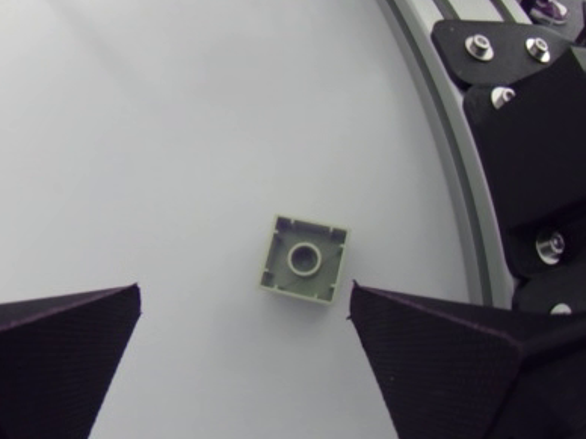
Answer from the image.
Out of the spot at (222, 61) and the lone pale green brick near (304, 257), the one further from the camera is the spot at (222, 61).
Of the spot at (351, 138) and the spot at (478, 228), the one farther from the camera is the spot at (351, 138).
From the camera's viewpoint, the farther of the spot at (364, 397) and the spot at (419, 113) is the spot at (419, 113).
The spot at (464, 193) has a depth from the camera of 14.3 centimetres.
